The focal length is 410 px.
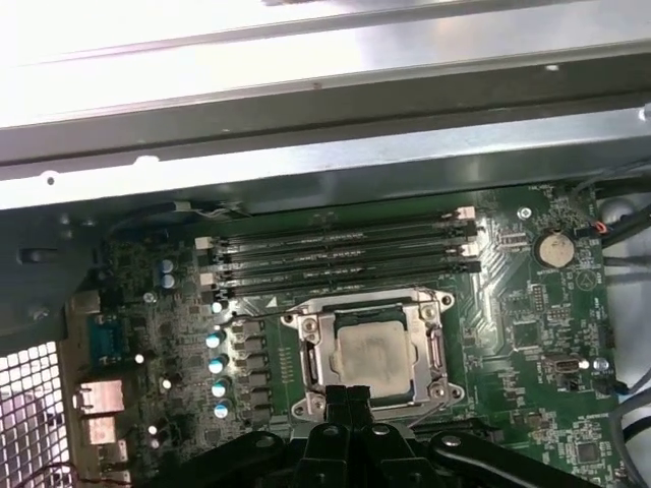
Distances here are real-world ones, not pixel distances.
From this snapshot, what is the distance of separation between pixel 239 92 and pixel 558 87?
219mm

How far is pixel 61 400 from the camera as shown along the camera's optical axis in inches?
8.08

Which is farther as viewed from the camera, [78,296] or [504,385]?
[504,385]

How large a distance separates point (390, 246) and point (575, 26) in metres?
0.19

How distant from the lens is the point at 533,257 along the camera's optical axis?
238 millimetres

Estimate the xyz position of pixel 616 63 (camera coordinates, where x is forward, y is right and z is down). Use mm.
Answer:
(90, 66, -42)

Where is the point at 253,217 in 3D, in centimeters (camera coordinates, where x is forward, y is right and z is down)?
(24.0, -4.1, -1.9)

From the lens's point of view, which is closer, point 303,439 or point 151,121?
point 151,121

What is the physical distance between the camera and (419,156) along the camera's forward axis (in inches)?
3.61

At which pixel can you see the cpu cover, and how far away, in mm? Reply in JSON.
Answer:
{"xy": [306, 352], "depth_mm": 238}

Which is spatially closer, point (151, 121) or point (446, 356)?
point (151, 121)

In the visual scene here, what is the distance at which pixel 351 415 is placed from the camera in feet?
0.44

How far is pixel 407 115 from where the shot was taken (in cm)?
9.1

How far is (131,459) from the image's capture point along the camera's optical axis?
0.756 ft

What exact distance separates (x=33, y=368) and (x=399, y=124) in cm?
20.2

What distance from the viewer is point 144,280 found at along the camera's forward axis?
242mm

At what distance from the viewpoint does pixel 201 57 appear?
0.873ft
